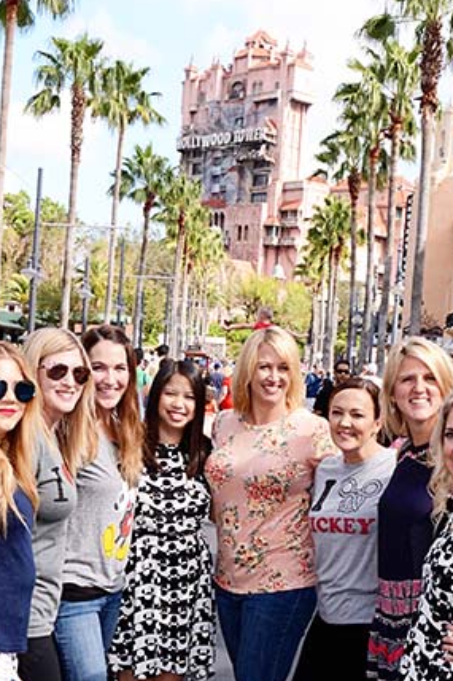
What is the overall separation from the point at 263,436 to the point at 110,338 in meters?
0.67

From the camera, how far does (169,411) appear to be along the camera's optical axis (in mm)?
4777

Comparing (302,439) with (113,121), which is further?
(113,121)

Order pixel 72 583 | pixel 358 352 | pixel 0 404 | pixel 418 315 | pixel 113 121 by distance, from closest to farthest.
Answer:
pixel 0 404 < pixel 72 583 < pixel 418 315 < pixel 113 121 < pixel 358 352

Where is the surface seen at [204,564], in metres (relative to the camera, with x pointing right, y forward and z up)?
(-0.08, 4.82, -0.85)

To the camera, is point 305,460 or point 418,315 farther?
point 418,315

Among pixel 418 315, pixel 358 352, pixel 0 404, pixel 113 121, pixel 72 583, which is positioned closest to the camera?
pixel 0 404

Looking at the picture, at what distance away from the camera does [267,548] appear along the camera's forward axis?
460cm

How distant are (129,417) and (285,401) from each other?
0.59 meters

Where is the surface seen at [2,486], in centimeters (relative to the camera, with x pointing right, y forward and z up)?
(-60, 340, -39)

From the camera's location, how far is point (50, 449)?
3.97 m

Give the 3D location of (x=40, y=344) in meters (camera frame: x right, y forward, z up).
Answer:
(-0.60, 4.17, -0.01)

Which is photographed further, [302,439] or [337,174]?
[337,174]

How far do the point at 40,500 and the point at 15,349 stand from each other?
1.81ft

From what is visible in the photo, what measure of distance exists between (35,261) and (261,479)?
47353 millimetres

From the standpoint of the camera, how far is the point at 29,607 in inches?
141

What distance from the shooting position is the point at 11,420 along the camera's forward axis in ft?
11.6

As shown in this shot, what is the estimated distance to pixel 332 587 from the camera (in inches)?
177

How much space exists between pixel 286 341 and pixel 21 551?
1.58 m

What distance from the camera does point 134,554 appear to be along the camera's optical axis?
185 inches

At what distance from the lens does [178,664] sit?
470cm

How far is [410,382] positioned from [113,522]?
115 centimetres

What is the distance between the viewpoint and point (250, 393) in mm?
4774
